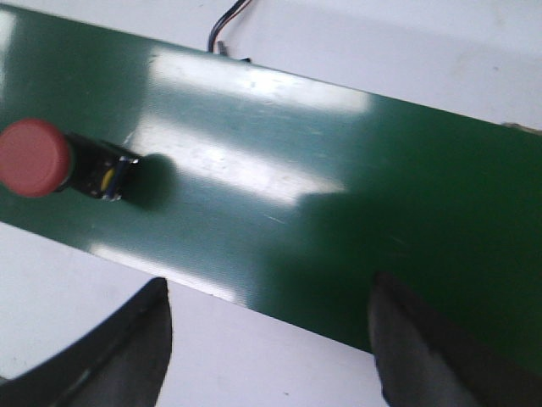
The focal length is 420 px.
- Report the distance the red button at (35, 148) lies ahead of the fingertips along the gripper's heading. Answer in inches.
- about 3.4 inches
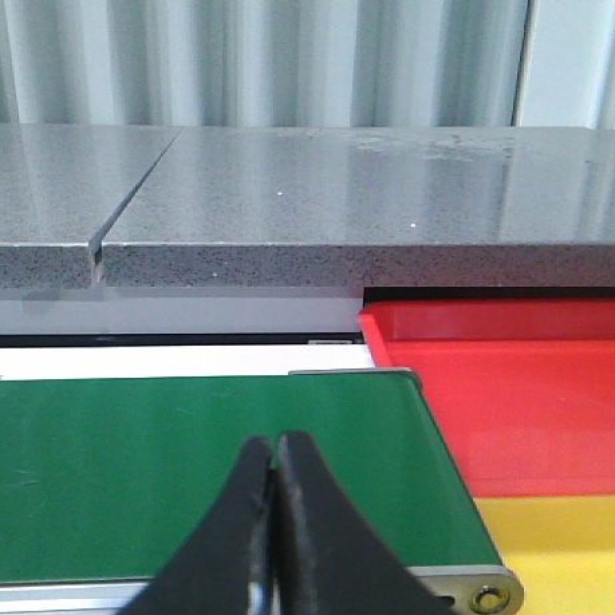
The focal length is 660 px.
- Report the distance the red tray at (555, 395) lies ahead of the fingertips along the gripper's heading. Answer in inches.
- about 13.4 inches
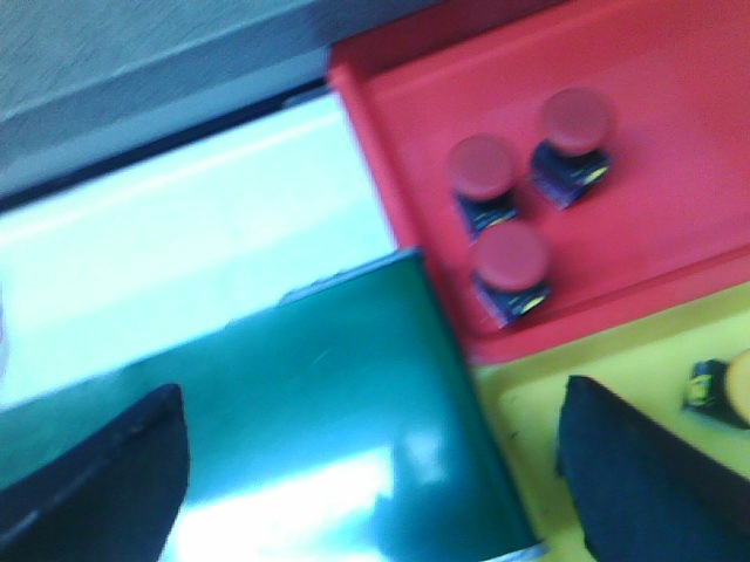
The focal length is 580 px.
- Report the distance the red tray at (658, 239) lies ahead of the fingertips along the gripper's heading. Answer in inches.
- about 9.4 inches
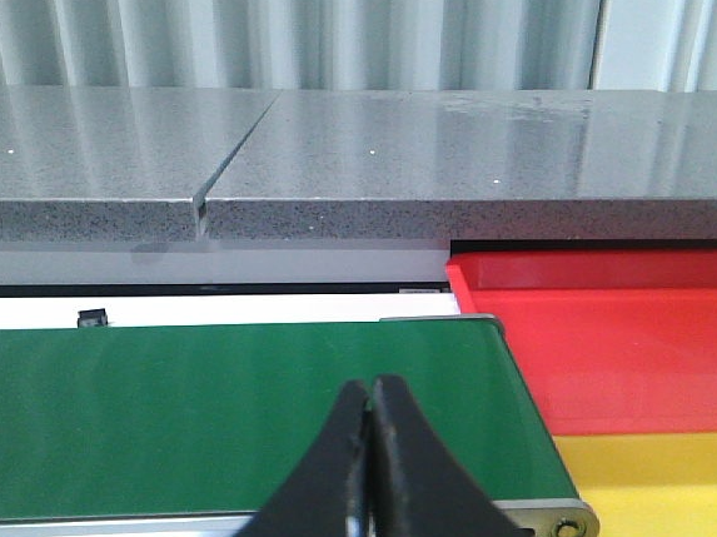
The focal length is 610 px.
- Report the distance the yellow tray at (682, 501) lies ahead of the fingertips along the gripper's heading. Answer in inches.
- about 7.0 inches
